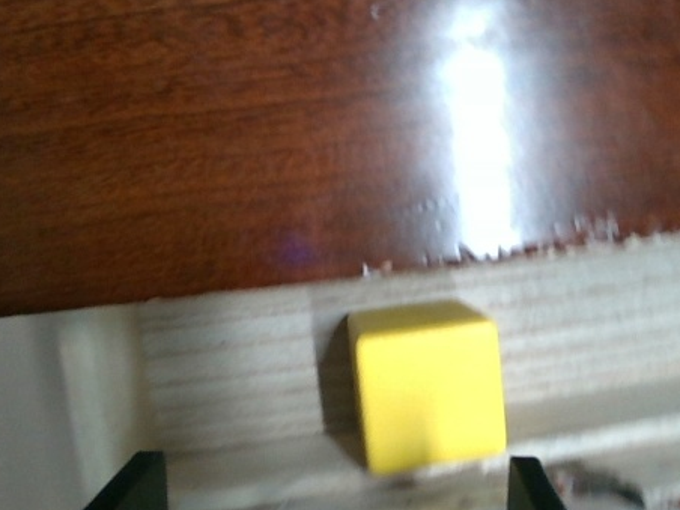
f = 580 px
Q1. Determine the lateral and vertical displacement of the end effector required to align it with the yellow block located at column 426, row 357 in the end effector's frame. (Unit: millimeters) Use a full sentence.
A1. It's 27 millimeters right and 22 millimeters up in the gripper's frame.

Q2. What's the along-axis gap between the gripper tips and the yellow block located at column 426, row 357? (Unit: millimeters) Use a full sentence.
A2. The forward distance from the fingertips along the approach axis to the yellow block located at column 426, row 357 is 38 millimeters.

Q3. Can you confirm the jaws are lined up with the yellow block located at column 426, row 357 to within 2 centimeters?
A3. no

